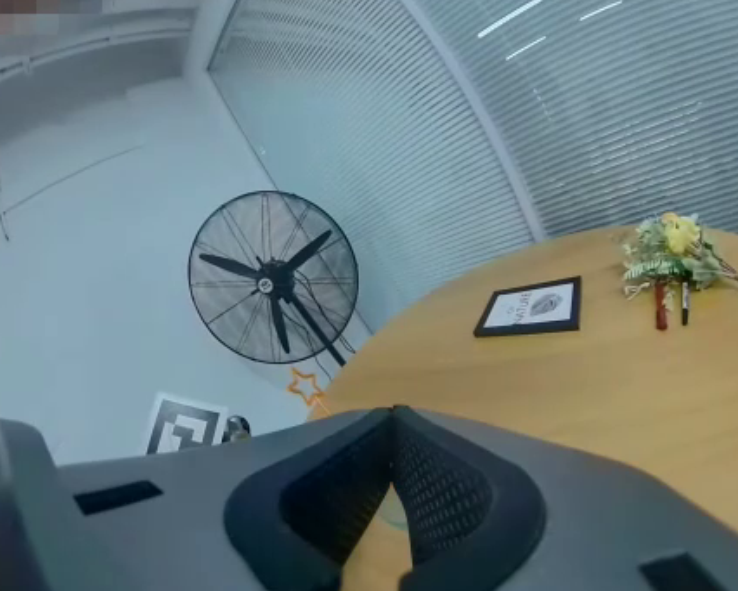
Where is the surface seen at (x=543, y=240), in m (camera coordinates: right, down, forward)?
(0.548, -0.173, 0.716)

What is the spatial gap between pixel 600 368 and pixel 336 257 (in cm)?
97.4

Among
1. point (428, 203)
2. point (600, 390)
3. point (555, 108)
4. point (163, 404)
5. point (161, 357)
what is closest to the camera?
point (163, 404)

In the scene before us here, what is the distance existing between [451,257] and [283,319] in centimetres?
75.3

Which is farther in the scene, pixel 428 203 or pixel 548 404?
pixel 428 203

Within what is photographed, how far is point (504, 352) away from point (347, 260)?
2.572 ft

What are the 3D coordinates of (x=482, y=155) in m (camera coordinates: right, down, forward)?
(0.343, -0.431, 0.697)

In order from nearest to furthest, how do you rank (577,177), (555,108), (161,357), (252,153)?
(555,108) → (577,177) → (161,357) → (252,153)

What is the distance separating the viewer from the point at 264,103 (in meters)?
1.038

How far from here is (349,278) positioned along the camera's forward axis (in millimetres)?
1112

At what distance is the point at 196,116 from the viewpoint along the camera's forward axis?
1239mm

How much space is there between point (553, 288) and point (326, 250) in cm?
86.7

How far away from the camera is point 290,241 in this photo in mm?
1072

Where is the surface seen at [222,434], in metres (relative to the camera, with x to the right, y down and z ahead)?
(-0.120, 0.113, 0.190)

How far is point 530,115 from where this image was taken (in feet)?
1.804

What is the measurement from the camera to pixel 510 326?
447 millimetres

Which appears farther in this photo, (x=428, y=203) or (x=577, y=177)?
(x=428, y=203)

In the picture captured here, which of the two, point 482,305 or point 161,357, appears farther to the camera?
point 161,357

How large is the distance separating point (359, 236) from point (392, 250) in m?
0.174

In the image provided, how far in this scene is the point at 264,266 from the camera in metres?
1.083

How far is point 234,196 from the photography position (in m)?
1.331

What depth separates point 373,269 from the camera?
4.081 feet

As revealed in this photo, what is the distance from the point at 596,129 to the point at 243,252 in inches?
50.90
